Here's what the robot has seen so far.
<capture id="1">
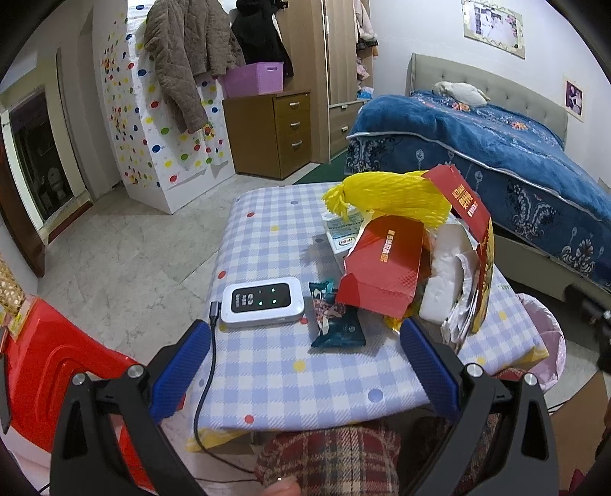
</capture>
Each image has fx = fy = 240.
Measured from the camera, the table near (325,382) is 21 centimetres away.
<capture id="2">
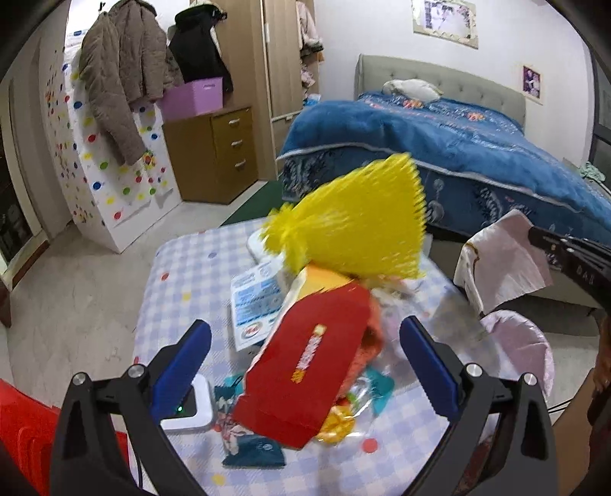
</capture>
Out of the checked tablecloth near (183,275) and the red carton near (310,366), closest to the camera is the red carton.
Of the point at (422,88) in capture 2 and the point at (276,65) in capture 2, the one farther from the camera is the point at (422,88) in capture 2.
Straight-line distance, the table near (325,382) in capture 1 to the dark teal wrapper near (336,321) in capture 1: 6 centimetres.
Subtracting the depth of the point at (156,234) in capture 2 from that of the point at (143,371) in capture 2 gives -116 centimetres.
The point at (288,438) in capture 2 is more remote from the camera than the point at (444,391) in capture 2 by 9 centimetres.
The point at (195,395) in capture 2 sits 18 centimetres from the camera.
